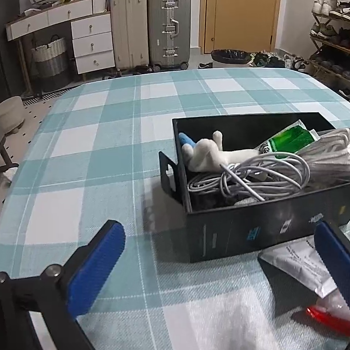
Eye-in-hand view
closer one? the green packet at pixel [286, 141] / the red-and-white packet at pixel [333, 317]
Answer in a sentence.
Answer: Of the green packet at pixel [286, 141] and the red-and-white packet at pixel [333, 317], the shallower in depth is the red-and-white packet.
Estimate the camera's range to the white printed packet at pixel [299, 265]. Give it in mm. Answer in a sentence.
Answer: From the viewpoint of this photo, the white printed packet at pixel [299, 265] is 153 mm away.
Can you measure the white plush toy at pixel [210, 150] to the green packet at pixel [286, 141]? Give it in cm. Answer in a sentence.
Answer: Measured point to point, the white plush toy at pixel [210, 150] and the green packet at pixel [286, 141] are 7.5 cm apart.
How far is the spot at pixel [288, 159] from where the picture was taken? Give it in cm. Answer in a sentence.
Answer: The spot at pixel [288, 159] appears at a camera distance of 16.6 cm.
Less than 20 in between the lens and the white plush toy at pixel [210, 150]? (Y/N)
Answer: Y
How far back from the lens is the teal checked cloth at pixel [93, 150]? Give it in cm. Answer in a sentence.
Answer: The depth of the teal checked cloth at pixel [93, 150] is 31.7 cm.
